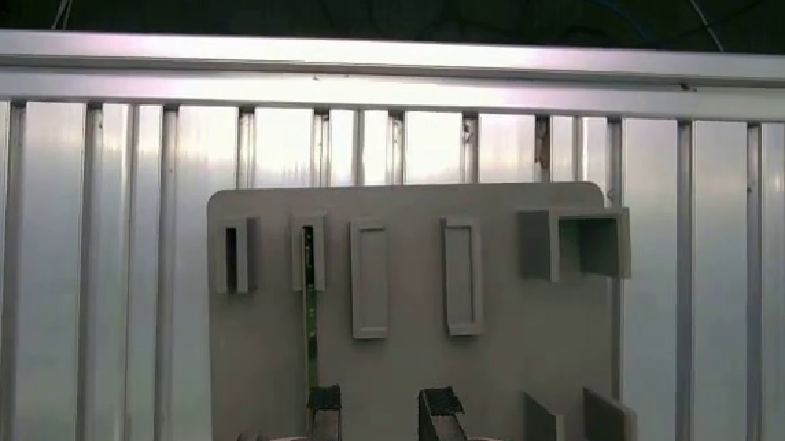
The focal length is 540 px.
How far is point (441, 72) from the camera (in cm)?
29.3
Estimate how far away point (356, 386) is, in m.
0.277
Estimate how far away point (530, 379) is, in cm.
28.1
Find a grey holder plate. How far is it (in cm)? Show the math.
Position in the image: (445, 311)
Opposite edges: (212, 359), (613, 350)
Size in pixels = √((613 − 212)² + (359 − 350)²) = 401 px
Physical size ≈ 20.9 cm
Depth = focal length × physical size ÷ size in pixels = 540 × 20.9 ÷ 401 = 28.1 cm
